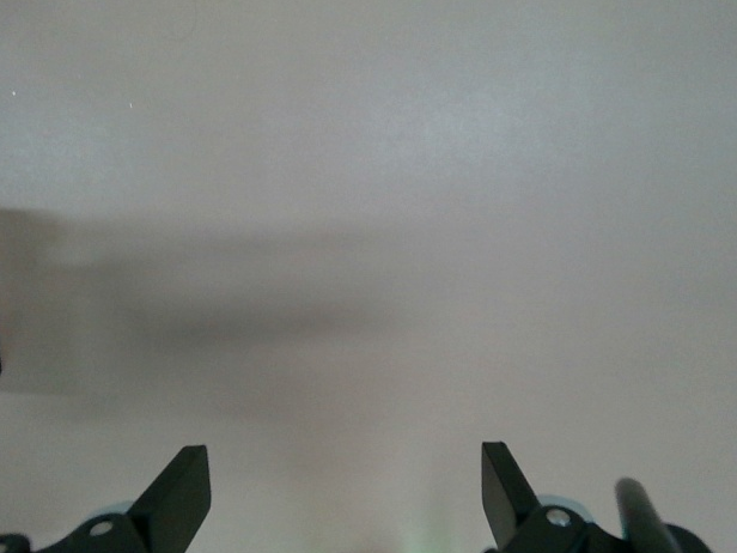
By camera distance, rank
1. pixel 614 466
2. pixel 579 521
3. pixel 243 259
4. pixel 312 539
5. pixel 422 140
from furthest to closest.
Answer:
pixel 312 539
pixel 614 466
pixel 243 259
pixel 422 140
pixel 579 521

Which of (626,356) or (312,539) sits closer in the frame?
(626,356)

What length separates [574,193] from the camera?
550mm

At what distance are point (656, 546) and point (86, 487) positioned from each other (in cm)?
77.9

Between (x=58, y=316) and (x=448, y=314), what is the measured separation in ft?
1.677

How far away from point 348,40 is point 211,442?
547mm

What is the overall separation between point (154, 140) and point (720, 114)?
2.177ft

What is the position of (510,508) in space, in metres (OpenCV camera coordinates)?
(0.036, 0.058, 0.114)

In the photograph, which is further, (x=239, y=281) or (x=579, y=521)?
(x=239, y=281)

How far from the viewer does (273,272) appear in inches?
23.08

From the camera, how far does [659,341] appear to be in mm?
583

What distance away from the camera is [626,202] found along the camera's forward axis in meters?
0.549

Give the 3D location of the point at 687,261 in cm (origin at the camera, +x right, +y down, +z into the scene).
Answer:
(39.4, -1.8, 56.1)

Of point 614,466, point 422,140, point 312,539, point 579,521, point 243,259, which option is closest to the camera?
point 579,521

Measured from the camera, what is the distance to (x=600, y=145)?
21.15 inches

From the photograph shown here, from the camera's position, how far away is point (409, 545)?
26.10 inches

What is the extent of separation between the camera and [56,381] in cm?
63.1

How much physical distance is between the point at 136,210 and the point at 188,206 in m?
0.066

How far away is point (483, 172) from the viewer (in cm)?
55.0

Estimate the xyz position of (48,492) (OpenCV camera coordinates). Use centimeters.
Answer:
(-46.4, 31.3, 66.9)

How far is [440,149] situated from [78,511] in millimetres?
721

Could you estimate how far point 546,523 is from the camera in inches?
3.98

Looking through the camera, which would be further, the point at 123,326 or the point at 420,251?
the point at 123,326
